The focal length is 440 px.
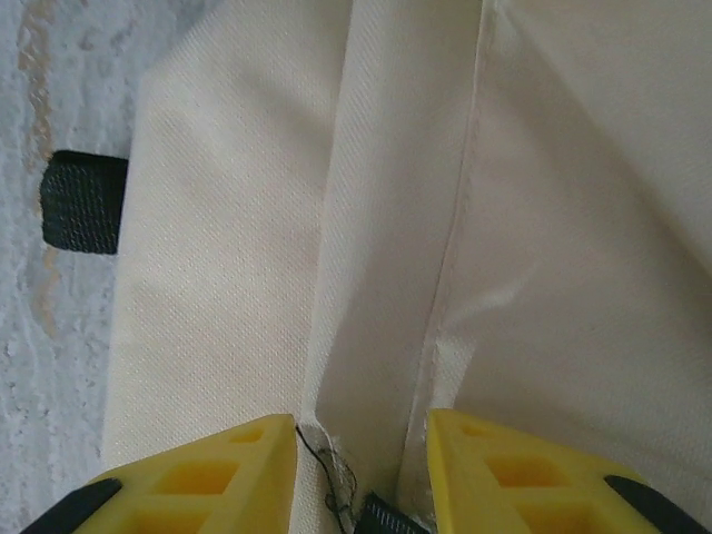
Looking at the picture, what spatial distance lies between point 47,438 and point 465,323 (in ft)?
0.452

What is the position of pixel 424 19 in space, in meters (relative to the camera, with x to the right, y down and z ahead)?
(0.014, -0.052, 0.091)

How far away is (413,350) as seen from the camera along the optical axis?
0.324 ft

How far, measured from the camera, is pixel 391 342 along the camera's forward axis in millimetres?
97

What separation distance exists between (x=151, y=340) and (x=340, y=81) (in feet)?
0.261

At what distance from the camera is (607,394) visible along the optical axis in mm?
92

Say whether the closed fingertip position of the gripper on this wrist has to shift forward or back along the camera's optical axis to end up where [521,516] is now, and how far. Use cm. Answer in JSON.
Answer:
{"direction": "back", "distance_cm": 3.7}

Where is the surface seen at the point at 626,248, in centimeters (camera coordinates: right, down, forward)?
(5.7, -0.4, 9.2)

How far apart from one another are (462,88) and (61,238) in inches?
4.39

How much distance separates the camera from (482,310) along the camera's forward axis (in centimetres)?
9.7

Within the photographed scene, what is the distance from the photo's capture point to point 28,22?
13.2cm

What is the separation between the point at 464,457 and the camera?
69 millimetres

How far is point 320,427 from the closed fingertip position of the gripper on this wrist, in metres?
0.009

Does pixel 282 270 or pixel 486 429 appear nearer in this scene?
pixel 486 429

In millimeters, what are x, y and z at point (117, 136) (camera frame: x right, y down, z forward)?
(-74, -40, 132)

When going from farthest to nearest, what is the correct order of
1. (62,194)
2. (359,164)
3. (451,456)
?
(62,194) → (359,164) → (451,456)

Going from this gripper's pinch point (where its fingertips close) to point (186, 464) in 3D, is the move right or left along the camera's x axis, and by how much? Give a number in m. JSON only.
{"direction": "left", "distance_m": 0.029}

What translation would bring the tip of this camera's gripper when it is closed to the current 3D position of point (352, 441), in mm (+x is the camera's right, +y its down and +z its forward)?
(-2, 4, 4)

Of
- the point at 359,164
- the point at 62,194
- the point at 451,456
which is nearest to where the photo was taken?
the point at 451,456

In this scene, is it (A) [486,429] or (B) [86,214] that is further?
(B) [86,214]

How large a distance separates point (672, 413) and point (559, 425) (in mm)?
23

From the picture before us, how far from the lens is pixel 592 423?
3.69 inches

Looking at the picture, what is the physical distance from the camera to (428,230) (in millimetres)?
95

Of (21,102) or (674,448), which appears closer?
(674,448)

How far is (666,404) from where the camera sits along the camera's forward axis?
90mm

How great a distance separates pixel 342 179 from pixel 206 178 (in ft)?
0.114

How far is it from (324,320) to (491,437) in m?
0.041
